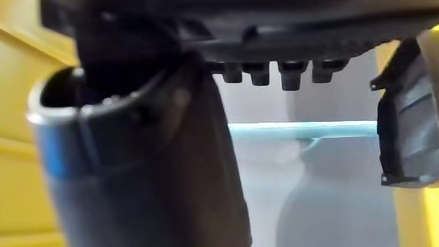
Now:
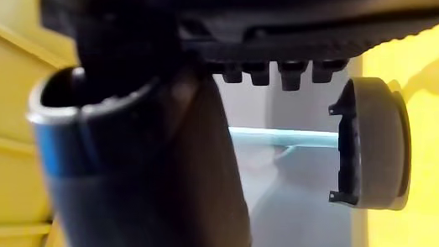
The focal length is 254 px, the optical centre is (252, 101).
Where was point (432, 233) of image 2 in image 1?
out of view
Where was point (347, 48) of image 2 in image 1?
on the gripper
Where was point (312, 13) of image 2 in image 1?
on the gripper
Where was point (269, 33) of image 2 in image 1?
on the gripper
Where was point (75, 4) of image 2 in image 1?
on the gripper
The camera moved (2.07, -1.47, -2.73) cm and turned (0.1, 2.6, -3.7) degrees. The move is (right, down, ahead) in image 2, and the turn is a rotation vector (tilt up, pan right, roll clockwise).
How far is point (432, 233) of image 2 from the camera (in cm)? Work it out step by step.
Same point in image 1: out of view, so can't triangulate
Depth by eye ≈ 14.2 cm
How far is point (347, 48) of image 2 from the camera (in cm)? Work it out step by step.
Same point in image 1: it moves with the camera, so can't triangulate
Depth by eye ≈ 6.9 cm
